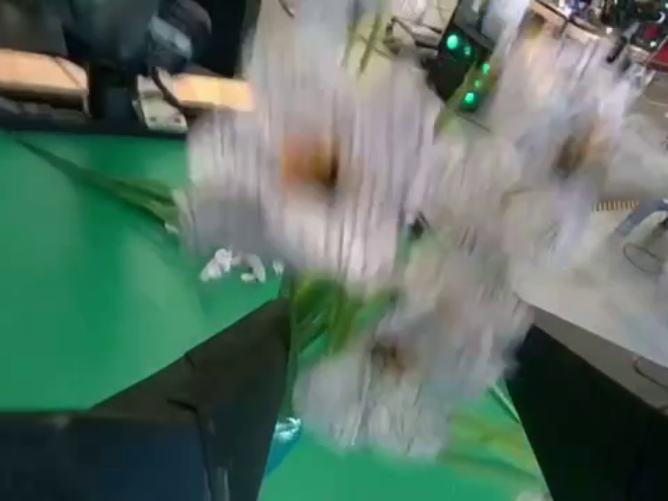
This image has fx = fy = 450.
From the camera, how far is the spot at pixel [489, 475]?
About 405 millimetres from the camera.
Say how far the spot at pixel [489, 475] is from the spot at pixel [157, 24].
Approximately 471 millimetres.
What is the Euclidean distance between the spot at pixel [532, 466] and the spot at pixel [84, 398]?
About 399 millimetres apart.
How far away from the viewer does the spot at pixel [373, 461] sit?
It's about 380 millimetres away.
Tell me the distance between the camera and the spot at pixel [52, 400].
Close to 331 millimetres.
